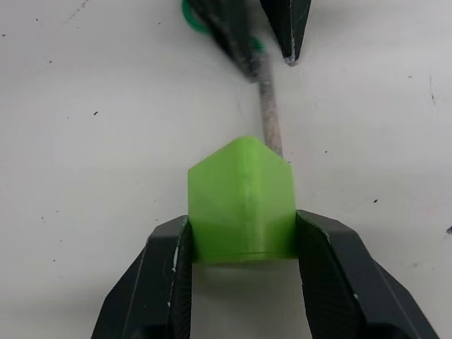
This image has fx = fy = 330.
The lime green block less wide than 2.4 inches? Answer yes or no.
yes
